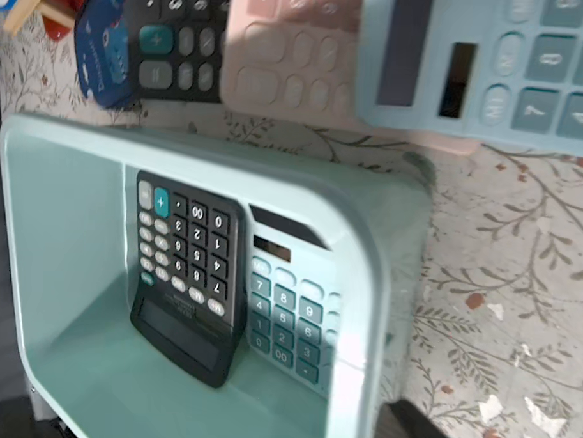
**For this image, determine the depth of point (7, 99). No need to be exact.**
Around 57 centimetres.

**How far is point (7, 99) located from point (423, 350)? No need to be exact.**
Around 62 centimetres.

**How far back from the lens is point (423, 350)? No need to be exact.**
Around 31 centimetres.

